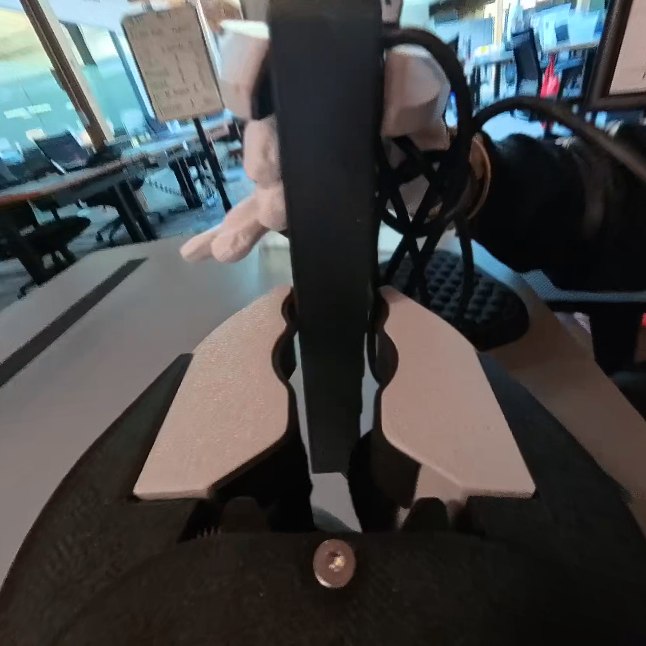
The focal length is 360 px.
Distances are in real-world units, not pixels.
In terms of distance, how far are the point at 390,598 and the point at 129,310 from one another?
20.98 inches

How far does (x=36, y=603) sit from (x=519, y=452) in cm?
7.9

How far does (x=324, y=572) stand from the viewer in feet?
0.166

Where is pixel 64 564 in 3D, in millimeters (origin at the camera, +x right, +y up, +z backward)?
(-38, -36, -55)

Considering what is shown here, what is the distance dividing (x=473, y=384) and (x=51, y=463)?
33.5 centimetres

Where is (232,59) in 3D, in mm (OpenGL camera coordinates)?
(-23, 67, -90)

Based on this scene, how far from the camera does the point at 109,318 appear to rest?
49.4 centimetres

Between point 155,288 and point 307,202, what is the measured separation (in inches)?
20.86

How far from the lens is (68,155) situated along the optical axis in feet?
11.347

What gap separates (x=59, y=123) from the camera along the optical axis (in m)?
4.770

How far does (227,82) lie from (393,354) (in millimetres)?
80

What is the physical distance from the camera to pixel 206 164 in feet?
15.521

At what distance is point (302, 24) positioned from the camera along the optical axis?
6.6 centimetres

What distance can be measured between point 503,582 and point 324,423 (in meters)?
0.084

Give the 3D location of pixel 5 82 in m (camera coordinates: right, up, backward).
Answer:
(-3.772, 2.890, -4.395)

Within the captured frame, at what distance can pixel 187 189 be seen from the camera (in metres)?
4.148

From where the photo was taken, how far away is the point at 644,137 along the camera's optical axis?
0.884 feet

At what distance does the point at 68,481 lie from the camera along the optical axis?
6.6 cm
